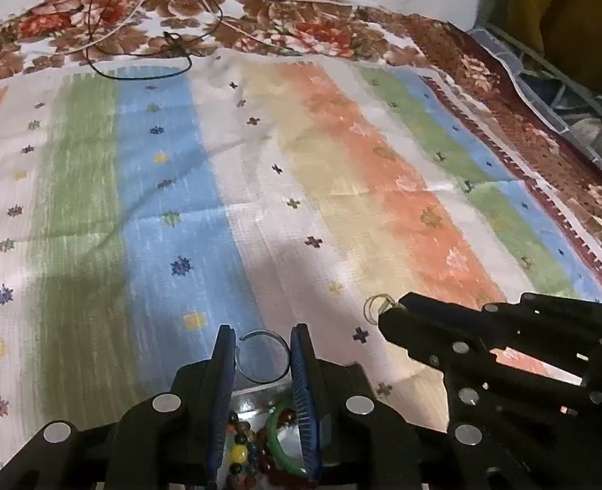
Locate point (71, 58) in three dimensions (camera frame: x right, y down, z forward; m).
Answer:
(-0.437, -0.371, 0.527)

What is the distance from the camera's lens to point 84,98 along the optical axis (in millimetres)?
459

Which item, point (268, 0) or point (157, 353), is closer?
point (157, 353)

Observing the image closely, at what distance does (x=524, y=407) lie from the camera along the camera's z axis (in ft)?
0.31

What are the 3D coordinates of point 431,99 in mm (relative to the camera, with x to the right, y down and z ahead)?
(312, -335, 753)

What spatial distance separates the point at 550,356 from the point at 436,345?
0.205 feet

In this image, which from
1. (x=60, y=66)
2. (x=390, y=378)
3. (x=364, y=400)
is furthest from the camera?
(x=60, y=66)

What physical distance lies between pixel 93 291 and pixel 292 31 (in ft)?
2.43

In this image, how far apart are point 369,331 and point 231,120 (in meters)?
0.35

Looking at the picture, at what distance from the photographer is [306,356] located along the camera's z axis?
10.0 centimetres

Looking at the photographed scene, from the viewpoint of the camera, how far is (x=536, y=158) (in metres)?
0.74

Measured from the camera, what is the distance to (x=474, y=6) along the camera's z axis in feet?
3.32

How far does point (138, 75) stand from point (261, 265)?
43.4 centimetres

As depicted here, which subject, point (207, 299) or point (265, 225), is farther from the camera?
point (265, 225)

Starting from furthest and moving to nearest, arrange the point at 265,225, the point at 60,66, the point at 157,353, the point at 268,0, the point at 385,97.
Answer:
1. the point at 268,0
2. the point at 385,97
3. the point at 60,66
4. the point at 265,225
5. the point at 157,353

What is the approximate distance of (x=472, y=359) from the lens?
0.12 m

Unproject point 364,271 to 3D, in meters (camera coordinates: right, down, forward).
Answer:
(0.067, 0.027, 0.377)

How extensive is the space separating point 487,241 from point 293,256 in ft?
0.99

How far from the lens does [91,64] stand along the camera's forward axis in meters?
0.53

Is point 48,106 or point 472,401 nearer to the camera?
point 472,401

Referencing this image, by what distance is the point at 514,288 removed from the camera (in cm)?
42.8

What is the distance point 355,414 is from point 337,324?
10.10 inches

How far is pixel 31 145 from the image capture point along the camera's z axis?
0.37 meters
